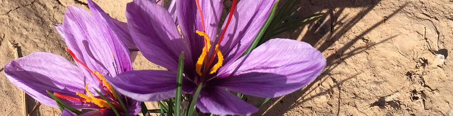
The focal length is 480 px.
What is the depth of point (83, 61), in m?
0.154
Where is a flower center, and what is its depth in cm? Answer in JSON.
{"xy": [207, 59], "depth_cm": 15.1}
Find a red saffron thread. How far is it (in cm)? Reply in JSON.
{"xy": [83, 64], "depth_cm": 15.1}
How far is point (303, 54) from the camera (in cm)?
13.6
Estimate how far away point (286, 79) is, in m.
0.140
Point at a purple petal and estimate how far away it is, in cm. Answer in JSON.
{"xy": [272, 69], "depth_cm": 14.5}
